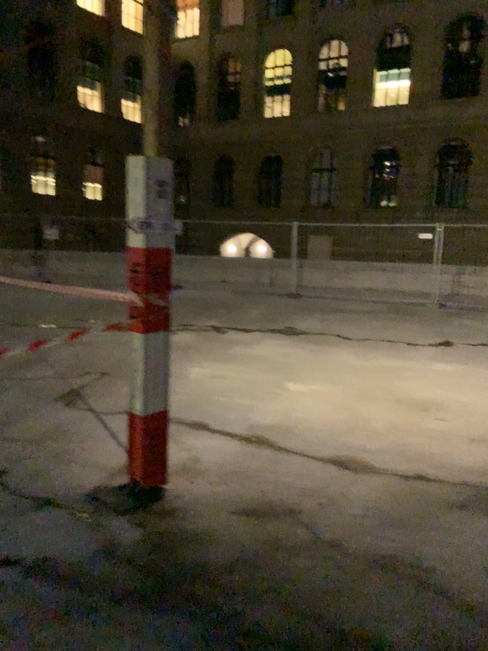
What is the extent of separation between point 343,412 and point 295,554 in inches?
90.0

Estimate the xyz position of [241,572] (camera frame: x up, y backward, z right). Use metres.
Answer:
(-1.21, -2.59, -0.01)

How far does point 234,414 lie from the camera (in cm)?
487

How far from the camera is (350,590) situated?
2.45m

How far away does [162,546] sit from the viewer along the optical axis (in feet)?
9.14

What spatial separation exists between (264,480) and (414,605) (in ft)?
4.61

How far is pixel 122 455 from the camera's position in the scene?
389 centimetres

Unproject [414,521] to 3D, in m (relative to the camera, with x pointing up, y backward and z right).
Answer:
(-1.16, -3.12, 0.98)

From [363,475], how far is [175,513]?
1369mm

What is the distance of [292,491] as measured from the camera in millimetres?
3479

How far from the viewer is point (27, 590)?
2.42m

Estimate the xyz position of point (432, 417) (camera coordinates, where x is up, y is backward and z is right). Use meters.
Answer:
(-0.86, -4.75, 1.65)

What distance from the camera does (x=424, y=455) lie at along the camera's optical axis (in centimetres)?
406

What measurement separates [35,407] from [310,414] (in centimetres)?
249

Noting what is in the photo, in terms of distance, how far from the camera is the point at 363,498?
3402mm

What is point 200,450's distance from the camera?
411cm

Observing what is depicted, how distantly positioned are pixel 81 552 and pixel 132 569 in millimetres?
312
